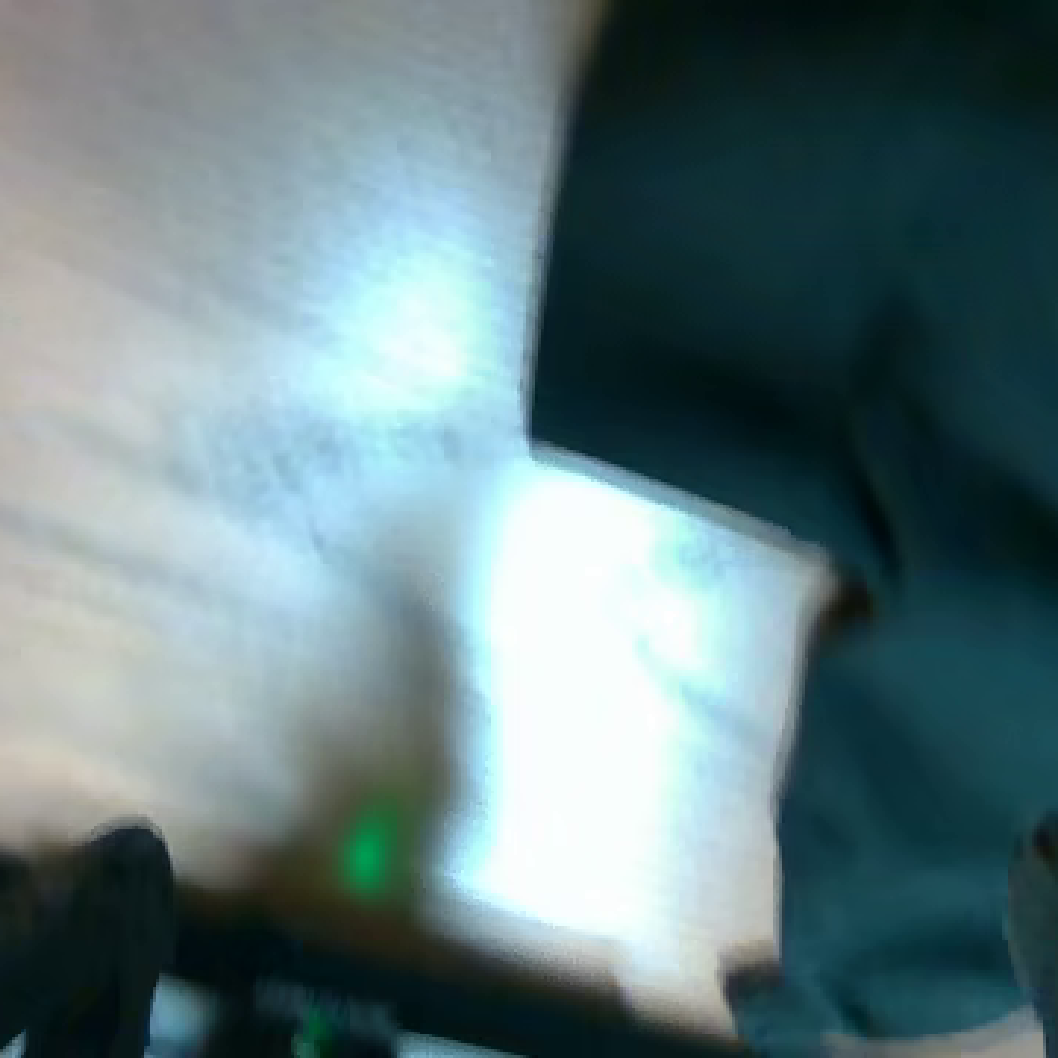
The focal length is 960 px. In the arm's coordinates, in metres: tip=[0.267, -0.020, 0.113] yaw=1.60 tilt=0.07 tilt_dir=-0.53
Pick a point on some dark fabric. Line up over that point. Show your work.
Dark fabric: pixel (1038, 274)
Going straight down, the gripper lands at: (613, 389)
Offset right in the image ≈ 0.086 m
Offset up in the image ≈ 0.028 m
Image right, in the arm's axes = (cos(yaw), sin(yaw)) = (cos(1.60), sin(1.60)) = (-0.029, 1.000)
Image up, in the arm's axes = (-sin(yaw), cos(yaw)) = (-1.000, -0.029)
Move = offset right × image right + offset up × image up = 0.086 × (-0.029, 1.000) + 0.028 × (-1.000, -0.029) = (-0.030, 0.085) m
Goal = tip + move = (0.267, -0.020) + (-0.030, 0.085) = (0.237, 0.065) m
Length of the move = √((-0.030)² + 0.085²) = 0.090 m
Already lined up (within 0.02 m)? 0.090 ≥ 0.02, so no
